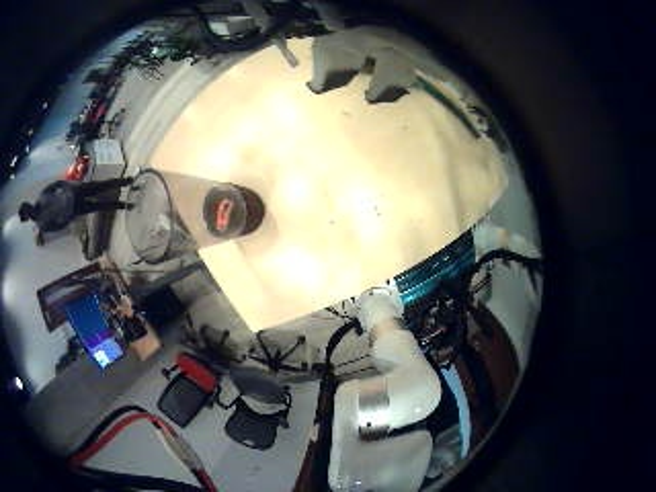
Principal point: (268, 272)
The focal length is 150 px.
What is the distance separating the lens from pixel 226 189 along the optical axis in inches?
8.79

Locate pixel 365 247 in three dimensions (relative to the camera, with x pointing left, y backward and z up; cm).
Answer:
(-21.8, -30.2, 5.7)

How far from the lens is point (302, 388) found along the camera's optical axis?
1370 mm

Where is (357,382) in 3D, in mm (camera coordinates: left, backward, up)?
(-142, -186, -174)

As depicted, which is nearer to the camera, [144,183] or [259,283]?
[144,183]

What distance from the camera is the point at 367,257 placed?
30.8 cm

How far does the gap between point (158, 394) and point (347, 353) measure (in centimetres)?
230.4

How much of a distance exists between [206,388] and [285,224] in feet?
6.156

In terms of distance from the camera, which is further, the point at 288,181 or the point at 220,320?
the point at 220,320

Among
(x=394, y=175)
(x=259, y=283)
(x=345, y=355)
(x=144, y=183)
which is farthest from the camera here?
(x=345, y=355)

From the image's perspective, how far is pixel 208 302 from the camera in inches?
64.40

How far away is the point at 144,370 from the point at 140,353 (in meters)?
0.874

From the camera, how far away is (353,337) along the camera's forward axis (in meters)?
1.258

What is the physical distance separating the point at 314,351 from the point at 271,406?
3.330ft

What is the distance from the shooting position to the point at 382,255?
29.4cm

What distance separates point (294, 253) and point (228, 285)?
0.759 feet

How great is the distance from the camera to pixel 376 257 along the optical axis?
301 mm

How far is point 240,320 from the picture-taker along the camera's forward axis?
60.95 inches

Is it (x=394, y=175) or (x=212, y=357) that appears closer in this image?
(x=394, y=175)

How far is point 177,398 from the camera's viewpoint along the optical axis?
120.3 cm

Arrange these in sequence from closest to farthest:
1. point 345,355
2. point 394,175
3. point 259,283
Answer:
point 394,175 < point 259,283 < point 345,355

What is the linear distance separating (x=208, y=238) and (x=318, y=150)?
0.296m

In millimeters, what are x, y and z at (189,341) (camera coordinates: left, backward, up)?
(1130, -1959, -1000)
